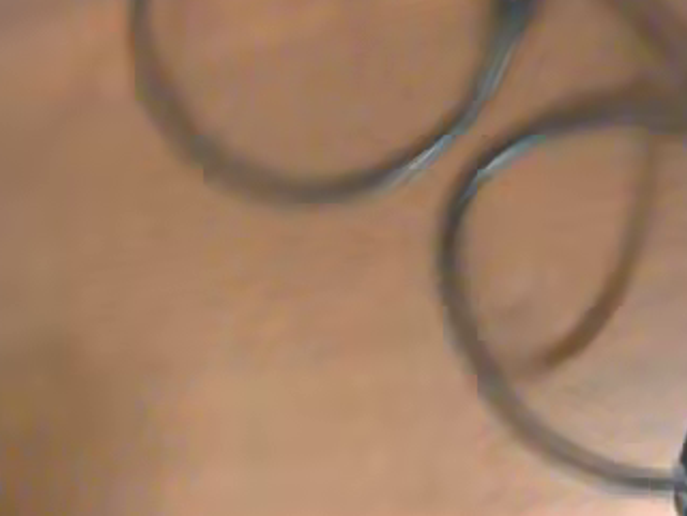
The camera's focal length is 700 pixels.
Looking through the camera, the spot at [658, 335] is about 9.5 inches away.
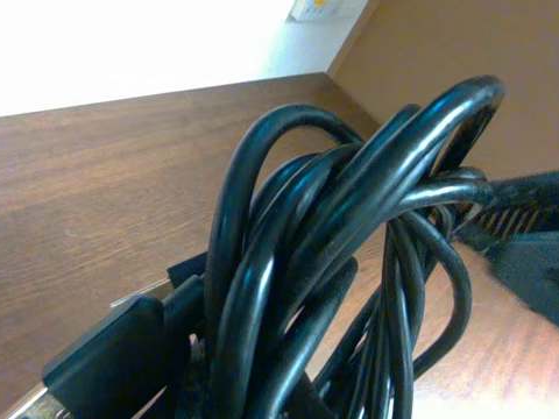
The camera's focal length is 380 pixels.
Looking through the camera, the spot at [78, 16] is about 16.9 inches away.
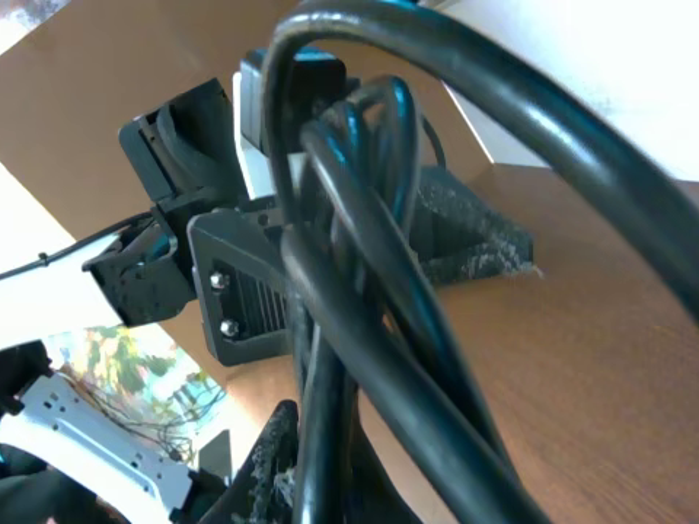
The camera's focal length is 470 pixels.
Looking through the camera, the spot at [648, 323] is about 21.5 inches away.
